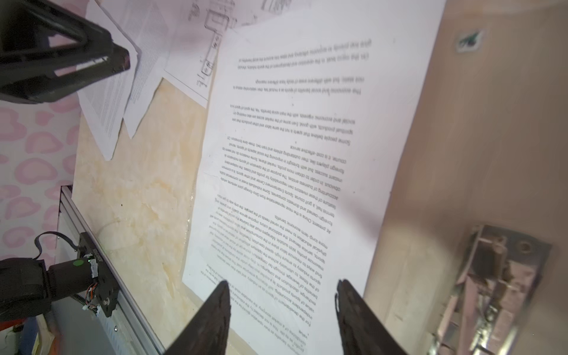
**Question:** Which horizontal way, in image terms, does the printed page @ <322, 72> need to be moved to align with the gripper?
A) left
B) right
**Answer:** A

**Question:** Would a 30 cm advance of the gripper leave its fingertips short of the spot where they're even with the printed page @ <322, 72>?
A) No
B) Yes
**Answer:** A

**Question:** I need the gripper to get away from the printed page @ <322, 72>. In the image, should it go down or up?
A) up
B) down
**Answer:** B

